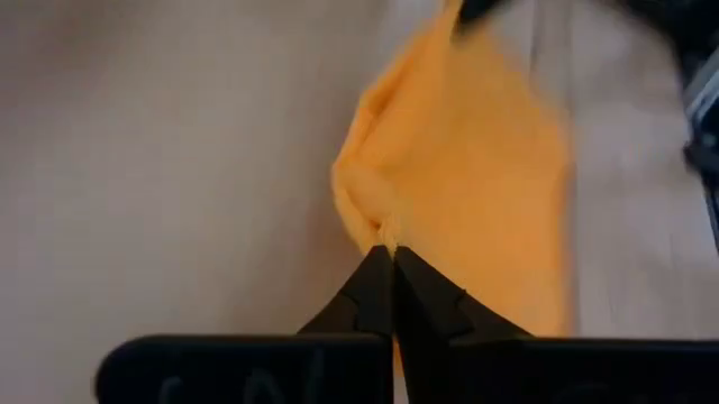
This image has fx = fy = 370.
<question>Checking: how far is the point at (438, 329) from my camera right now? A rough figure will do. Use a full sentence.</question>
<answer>As far as I can tell, the point at (438, 329) is 62 millimeters from the camera.</answer>
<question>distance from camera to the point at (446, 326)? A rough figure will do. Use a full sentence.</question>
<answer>From the lens, the point at (446, 326) is about 62 millimeters away.</answer>
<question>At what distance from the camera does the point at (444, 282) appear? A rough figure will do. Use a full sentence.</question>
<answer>The camera sees the point at (444, 282) at a depth of 81 millimeters.</answer>
